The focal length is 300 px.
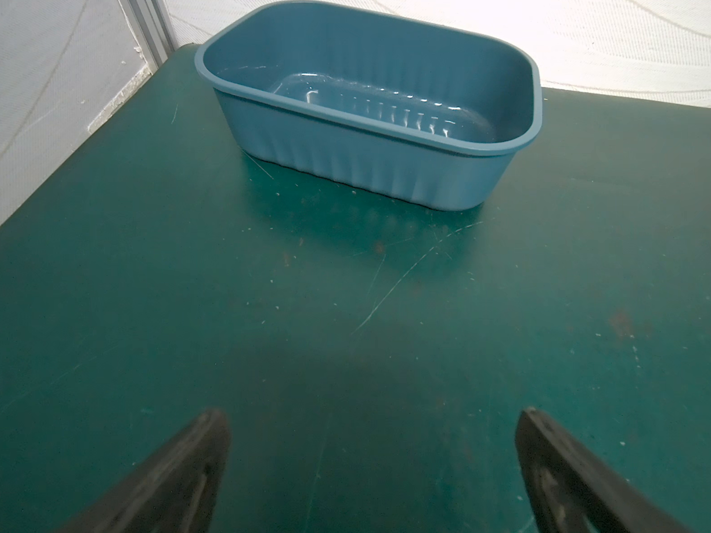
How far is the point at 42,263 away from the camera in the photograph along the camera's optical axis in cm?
19.7

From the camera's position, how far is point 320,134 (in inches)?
7.97

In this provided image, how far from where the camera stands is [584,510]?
0.07 metres

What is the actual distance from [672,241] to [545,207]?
0.09 m

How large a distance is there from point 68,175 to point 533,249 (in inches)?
13.73

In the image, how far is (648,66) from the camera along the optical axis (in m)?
0.32

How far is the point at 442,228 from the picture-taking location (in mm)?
218

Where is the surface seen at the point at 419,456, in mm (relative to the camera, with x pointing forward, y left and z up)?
(143, -31, -83)

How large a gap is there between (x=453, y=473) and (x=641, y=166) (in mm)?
307

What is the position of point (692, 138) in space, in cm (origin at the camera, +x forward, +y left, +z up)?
(28.7, -34.8, 12.4)

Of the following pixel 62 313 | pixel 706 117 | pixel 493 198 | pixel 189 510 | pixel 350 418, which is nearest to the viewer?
pixel 189 510

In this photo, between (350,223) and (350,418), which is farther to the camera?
(350,223)

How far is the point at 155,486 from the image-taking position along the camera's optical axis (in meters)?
0.07

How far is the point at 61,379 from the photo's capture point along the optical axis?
16.1 cm

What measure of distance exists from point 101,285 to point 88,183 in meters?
0.10

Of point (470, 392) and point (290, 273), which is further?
point (290, 273)

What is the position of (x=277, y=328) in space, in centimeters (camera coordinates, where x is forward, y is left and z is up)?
(17.6, 4.4, -3.3)

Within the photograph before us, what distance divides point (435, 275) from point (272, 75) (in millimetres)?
247

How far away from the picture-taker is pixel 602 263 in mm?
202

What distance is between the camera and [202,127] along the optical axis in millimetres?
277

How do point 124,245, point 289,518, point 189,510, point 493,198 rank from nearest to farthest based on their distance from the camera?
point 189,510, point 289,518, point 124,245, point 493,198

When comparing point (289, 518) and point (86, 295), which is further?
point (86, 295)

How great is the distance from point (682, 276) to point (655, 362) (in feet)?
0.25
